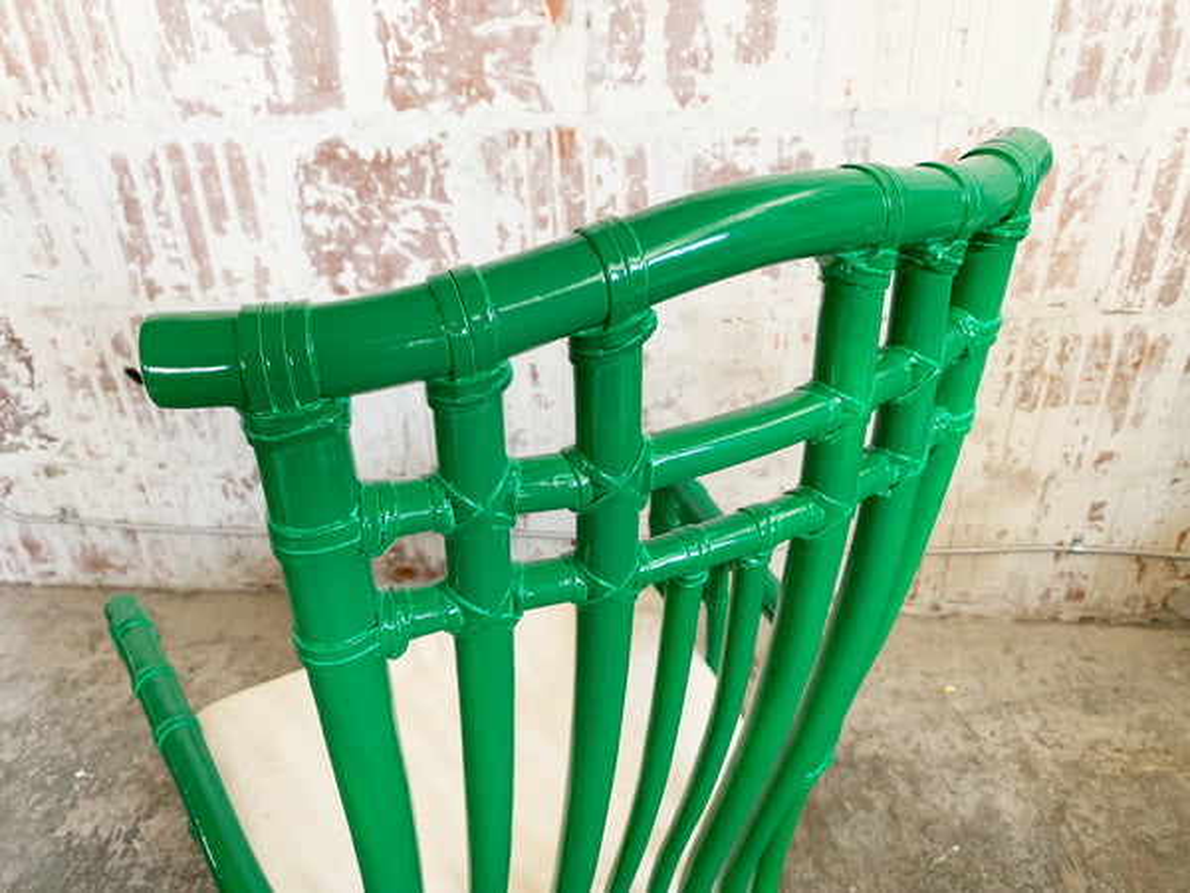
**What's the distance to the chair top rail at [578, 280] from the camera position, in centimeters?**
I'd say 63.9 centimetres.

